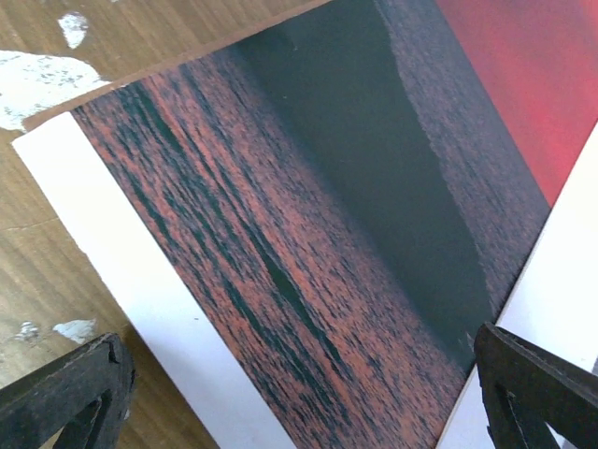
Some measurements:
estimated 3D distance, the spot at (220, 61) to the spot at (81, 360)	9.0 centimeters
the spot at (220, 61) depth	11.2 centimeters
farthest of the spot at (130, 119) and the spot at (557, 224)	the spot at (557, 224)
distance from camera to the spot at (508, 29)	15.5 centimeters
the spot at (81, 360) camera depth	7.7 centimeters
